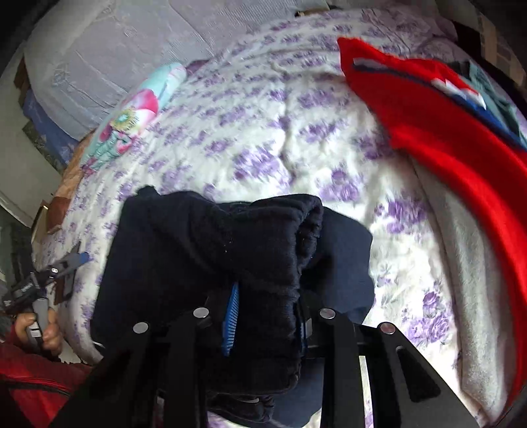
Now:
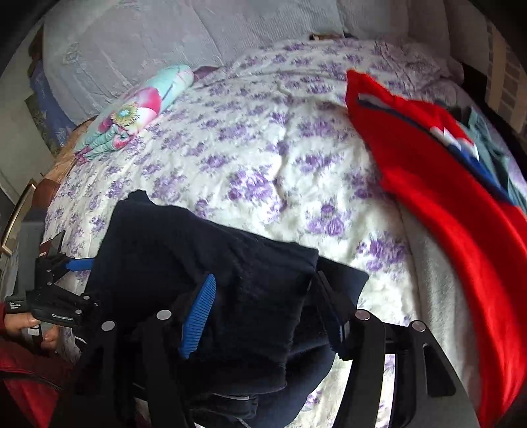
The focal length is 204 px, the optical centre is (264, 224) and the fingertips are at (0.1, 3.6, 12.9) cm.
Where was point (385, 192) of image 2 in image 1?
[396, 150]
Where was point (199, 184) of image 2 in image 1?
[204, 170]
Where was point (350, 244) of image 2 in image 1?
[367, 208]
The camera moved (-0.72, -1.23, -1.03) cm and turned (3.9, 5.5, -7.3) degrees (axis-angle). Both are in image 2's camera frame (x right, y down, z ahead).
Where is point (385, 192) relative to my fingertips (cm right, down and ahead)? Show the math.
Same point in image 1: (396, 150)
Lens distortion: too large to triangulate
Estimated depth ~ 21.3 cm
Right of the camera ~ 14.6 cm
Down from the camera ~ -3.9 cm
Offset = (right, down, depth) - fingertips = (14.6, -3.9, 21.3) - (0.1, 3.6, 12.9) = (14.5, -7.5, 8.4) cm
Would the fingertips close on that exact spot? no
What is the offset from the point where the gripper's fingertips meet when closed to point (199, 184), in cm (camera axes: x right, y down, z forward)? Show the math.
Same point in image 1: (204, 170)
Lens distortion: small
Corrected for the turn = (204, 170) rotated by (-3.9, -5.5, 7.3) degrees = (190, 175)
Parallax in x = 190 - 199 = -9 px, too small to triangulate
Estimated depth ~ 28.5 cm
Right of the camera ~ -9.7 cm
Down from the camera ~ -5.9 cm
Offset = (right, down, depth) - fingertips = (-9.7, -5.9, 28.5) - (0.1, 3.6, 12.9) = (-9.8, -9.5, 15.6) cm
Would the fingertips close on that exact spot? no
